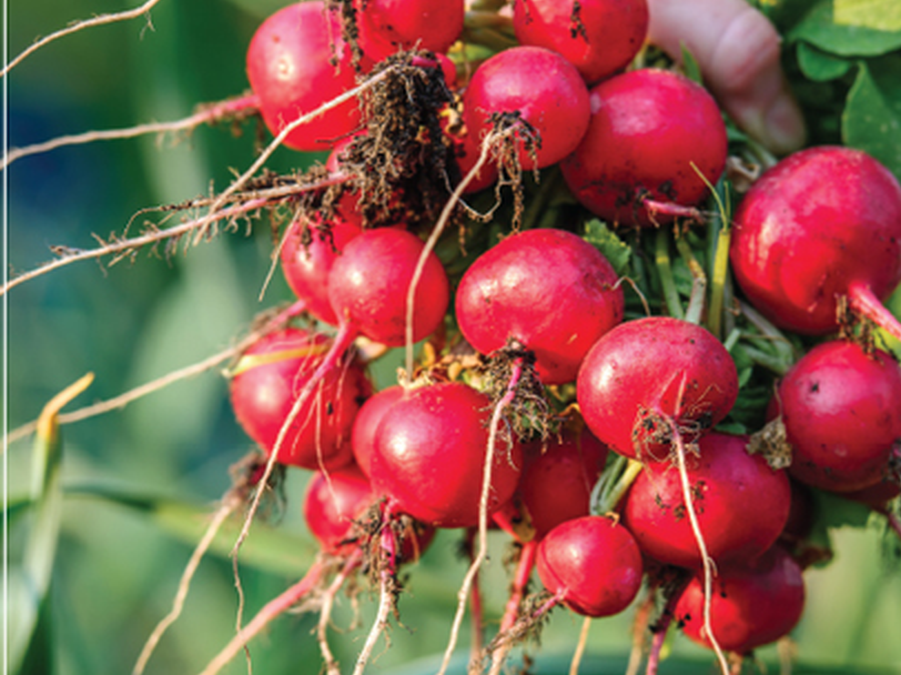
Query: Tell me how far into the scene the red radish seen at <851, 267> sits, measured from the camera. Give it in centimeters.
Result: 34.9 cm or so.
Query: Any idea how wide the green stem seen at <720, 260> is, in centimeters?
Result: Something like 0.5 cm.
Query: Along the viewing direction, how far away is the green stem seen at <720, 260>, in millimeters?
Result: It's 351 mm away.
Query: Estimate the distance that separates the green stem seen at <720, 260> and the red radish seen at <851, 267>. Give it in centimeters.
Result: Somewhere around 2.9 cm.
